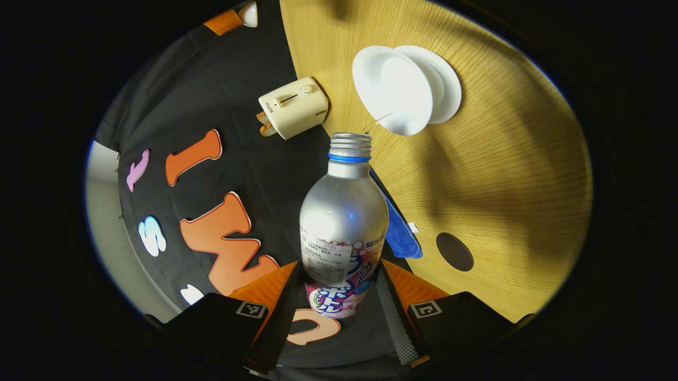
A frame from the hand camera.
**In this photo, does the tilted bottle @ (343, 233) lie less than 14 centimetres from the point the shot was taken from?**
yes

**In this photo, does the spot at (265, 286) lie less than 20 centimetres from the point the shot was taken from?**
yes

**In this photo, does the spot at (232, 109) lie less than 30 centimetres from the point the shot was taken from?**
no

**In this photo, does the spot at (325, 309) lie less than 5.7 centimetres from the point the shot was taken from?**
no

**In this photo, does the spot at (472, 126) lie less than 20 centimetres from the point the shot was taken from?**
yes

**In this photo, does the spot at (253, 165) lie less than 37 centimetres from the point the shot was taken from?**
no

